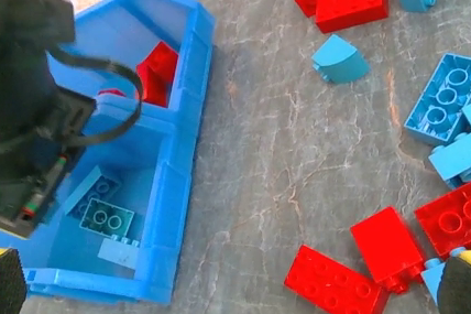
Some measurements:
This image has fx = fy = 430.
What is the forward (approach-axis) distance from the jaw tips to the blue brick at column 460, row 80? -> 0.217 m.
What depth would a depth sensor at the camera report for the small red lego at column 336, row 289? -> 0.283 m.
So is the small red lego at column 336, row 289 left of the fingers, or right of them? -> Right.
what's the side-to-side gap from the fingers to the blue brick at column 460, row 80 -> 0.161 m to the right.
